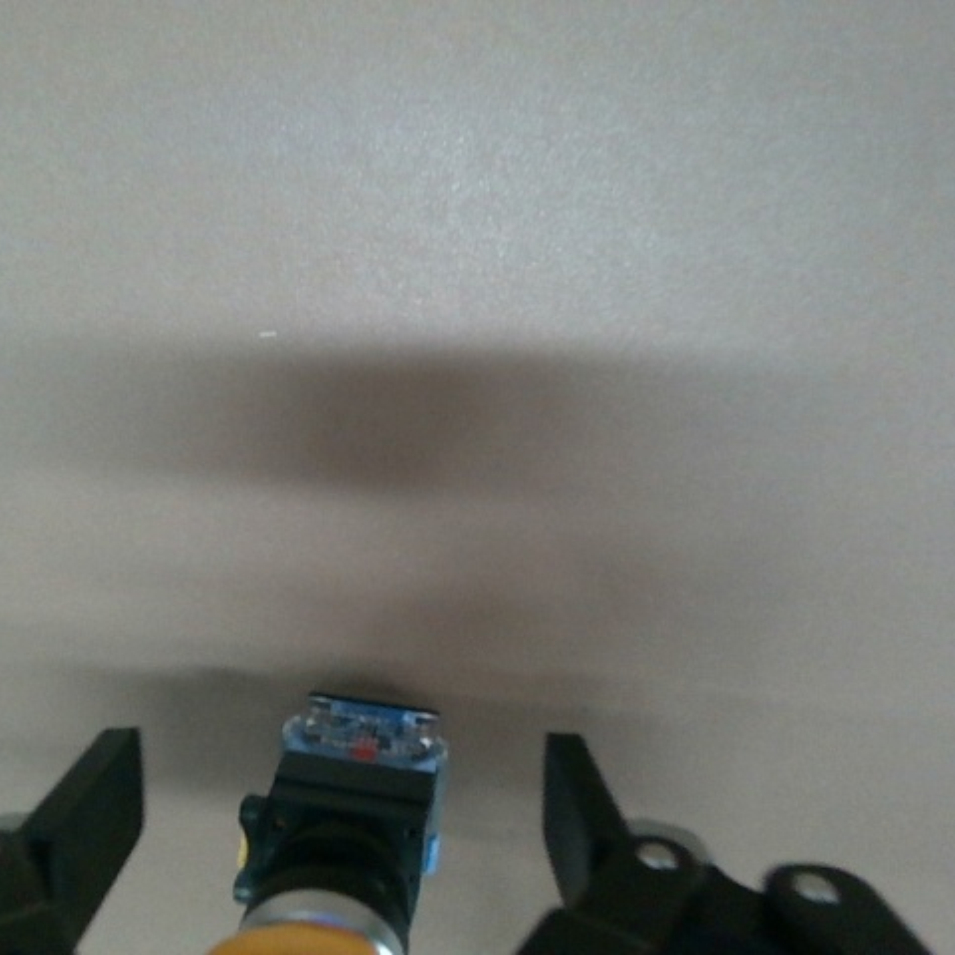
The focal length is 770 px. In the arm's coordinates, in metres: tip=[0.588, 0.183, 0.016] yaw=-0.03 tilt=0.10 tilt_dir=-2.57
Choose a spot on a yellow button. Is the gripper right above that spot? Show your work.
Yellow button: pixel (349, 836)
Going straight down, the gripper lands at: (350, 760)
Error right in the picture ~ 0.003 m
Error up in the picture ~ -0.003 m
Picture right, in the arm's axes = (cos(yaw), sin(yaw)) = (cos(-0.03), sin(-0.03)) = (1.000, -0.030)
Picture up, in the arm's axes = (-sin(yaw), cos(yaw)) = (0.030, 1.000)
Move = error right * picture right + error up * picture up = 0.003 * (1.000, -0.030) + (-0.003) * (0.030, 1.000) = (0.003, -0.003) m
New position = tip + move = (0.588, 0.183) + (0.003, -0.003) = (0.591, 0.180) m
Length of the move = sqrt(0.003**2 + (-0.003)**2) = 0.004 m
Lined up (within 0.02 m)? 0.004 < 0.02, so yes
